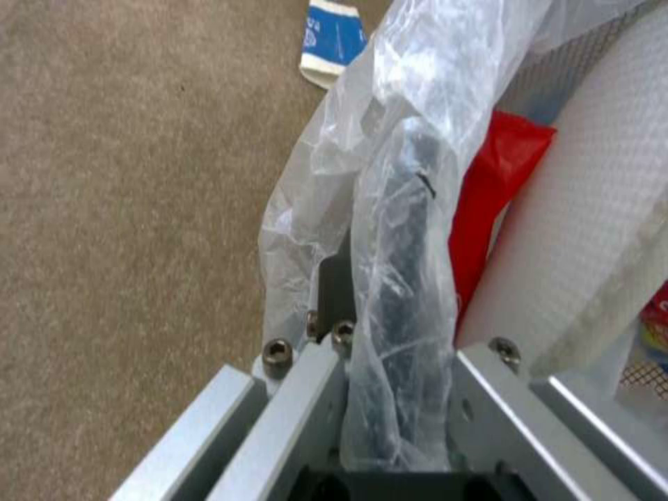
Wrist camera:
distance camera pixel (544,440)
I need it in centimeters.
Its depth is about 6.5 cm.

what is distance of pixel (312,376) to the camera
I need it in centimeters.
It's 8.3 cm away.

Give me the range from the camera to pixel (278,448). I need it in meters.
The camera is 0.065 m from pixel (278,448).

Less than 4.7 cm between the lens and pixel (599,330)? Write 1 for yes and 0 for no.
0

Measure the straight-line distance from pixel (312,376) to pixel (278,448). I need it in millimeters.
About 20 mm apart.

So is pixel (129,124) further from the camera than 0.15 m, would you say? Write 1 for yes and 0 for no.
1

